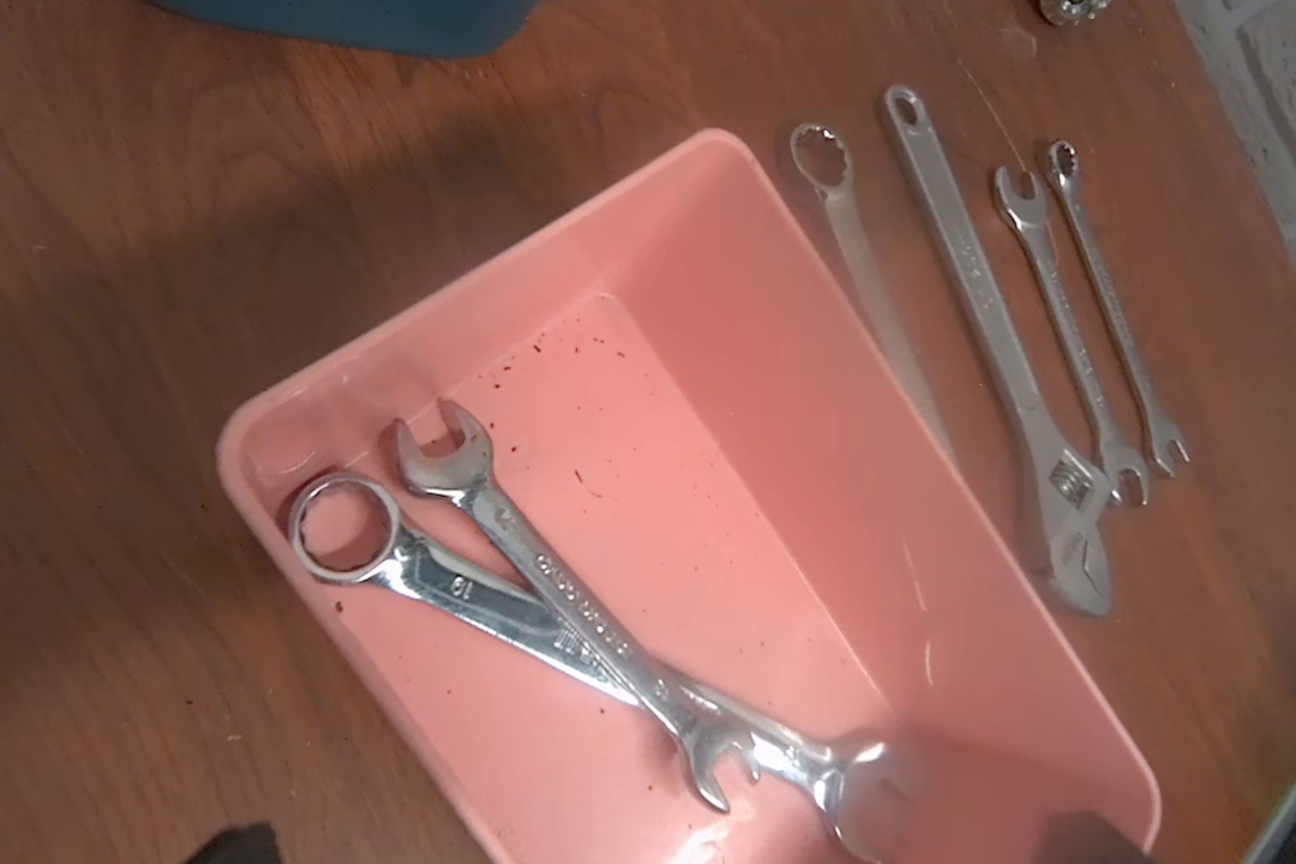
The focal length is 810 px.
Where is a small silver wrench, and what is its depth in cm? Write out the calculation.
Location: (840, 204)
Endpoints: (805, 122), (943, 424)
Apparent size = √((943 − 805)² + (424 − 122)²) = 332 px
Real size ≈ 13.8 cm
Depth = focal length × real size ÷ apparent size = 810 × 13.8 ÷ 332 = 33.7 cm
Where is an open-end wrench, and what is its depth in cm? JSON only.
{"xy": [1168, 444], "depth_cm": 42.3}
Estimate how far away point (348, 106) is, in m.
0.264
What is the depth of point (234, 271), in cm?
23.6
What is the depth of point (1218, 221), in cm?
51.0
